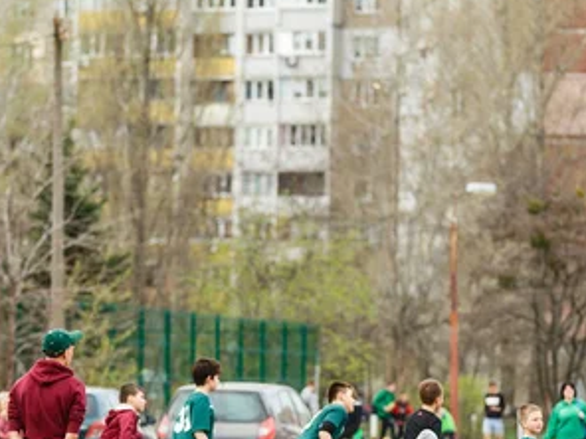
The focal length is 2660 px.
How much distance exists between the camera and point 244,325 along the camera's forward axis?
65946 mm

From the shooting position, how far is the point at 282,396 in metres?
34.7

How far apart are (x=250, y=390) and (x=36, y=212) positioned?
4039 centimetres

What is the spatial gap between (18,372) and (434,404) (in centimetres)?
3535

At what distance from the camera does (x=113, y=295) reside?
246 ft

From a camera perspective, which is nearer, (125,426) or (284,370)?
(125,426)

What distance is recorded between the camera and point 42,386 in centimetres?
1678

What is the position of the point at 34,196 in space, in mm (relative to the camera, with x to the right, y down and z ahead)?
(-6582, -578, 68043)

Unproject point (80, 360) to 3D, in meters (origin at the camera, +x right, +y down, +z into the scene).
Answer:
(-4.72, 3.14, 59.08)

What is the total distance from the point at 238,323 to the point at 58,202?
2214 cm

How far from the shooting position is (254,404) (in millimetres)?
33694

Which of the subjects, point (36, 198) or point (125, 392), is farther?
point (36, 198)

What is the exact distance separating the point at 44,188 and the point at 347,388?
158ft

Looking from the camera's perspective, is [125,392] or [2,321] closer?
[125,392]

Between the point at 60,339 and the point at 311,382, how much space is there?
57.0m

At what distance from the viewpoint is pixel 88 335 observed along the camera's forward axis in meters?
58.7

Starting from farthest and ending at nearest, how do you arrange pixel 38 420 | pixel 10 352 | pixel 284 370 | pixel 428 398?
pixel 284 370, pixel 10 352, pixel 428 398, pixel 38 420

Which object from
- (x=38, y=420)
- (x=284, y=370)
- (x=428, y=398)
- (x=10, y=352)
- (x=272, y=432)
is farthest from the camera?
(x=284, y=370)

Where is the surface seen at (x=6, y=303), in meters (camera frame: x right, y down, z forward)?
(-5.96, 1.75, 55.58)

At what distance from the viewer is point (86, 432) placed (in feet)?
120

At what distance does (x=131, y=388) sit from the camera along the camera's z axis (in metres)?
23.8

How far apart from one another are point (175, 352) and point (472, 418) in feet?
64.0

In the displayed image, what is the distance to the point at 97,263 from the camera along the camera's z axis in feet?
240
